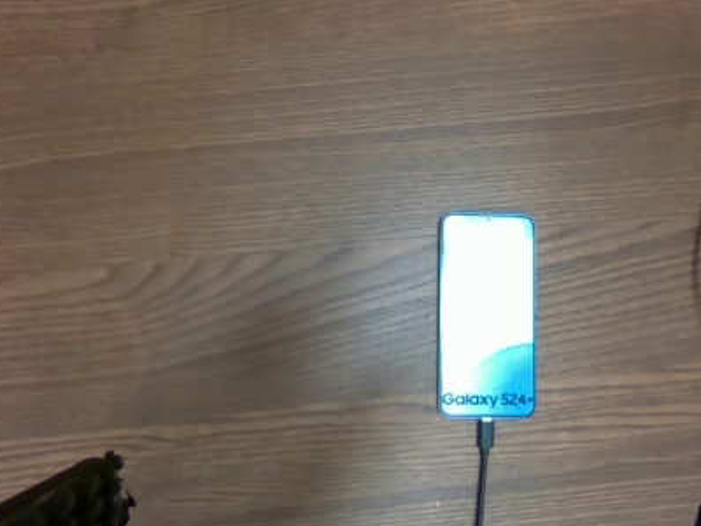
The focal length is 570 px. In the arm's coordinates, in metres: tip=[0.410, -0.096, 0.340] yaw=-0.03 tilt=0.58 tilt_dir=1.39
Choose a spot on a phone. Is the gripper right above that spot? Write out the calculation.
Phone: at (489, 272)
Where the gripper would land: (346, 388)
Gap right in the image ≈ 0.109 m
Gap up in the image ≈ 0.091 m
Image right, in the arm's axes = (cos(yaw), sin(yaw)) = (cos(-0.03), sin(-0.03)) = (1.000, -0.030)
Image up, in the arm's axes = (-sin(yaw), cos(yaw)) = (0.030, 1.000)
Move = gap right × image right + gap up × image up = 0.109 × (1.000, -0.030) + 0.091 × (0.030, 1.000) = (0.112, 0.088) m
New position = tip + move = (0.410, -0.096) + (0.112, 0.088) = (0.522, -0.008) m
Length of the move = √(0.112² + 0.088²) = 0.142 m
Lined up (within 0.02 m)? 0.142 ≥ 0.02, so no
